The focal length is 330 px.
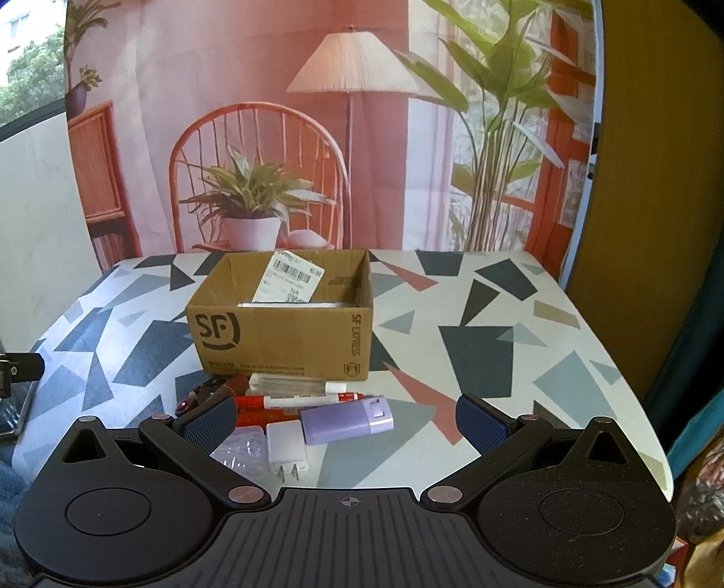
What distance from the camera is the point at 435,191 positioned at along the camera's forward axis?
63.5 centimetres

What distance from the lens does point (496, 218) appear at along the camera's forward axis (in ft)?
2.141

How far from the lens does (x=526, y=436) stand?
0.250 ft

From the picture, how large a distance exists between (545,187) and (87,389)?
89.1cm

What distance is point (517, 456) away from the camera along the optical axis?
68 millimetres

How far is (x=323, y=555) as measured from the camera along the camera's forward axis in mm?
42

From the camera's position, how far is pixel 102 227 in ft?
2.352

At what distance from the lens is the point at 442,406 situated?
35.8 centimetres

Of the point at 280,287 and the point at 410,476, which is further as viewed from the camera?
the point at 280,287

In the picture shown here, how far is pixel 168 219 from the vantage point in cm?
70.8

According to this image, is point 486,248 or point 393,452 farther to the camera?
point 486,248

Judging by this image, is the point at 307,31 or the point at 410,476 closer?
the point at 410,476

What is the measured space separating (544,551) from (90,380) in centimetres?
53.9

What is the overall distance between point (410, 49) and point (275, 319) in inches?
20.77

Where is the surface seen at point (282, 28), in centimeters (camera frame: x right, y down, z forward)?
(-11.8, -53.1, 44.6)

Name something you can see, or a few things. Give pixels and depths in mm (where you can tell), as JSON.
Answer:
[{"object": "white plug charger", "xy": [285, 446], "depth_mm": 300}, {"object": "open brown SF cardboard box", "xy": [290, 335], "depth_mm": 352}, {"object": "lilac case", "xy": [346, 419], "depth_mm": 323}, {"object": "clear tube", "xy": [290, 382]}, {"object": "brown board", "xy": [652, 181]}]

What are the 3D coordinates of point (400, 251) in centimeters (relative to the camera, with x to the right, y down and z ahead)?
(11.4, -13.7, 70.2)

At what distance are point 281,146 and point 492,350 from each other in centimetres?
52.9
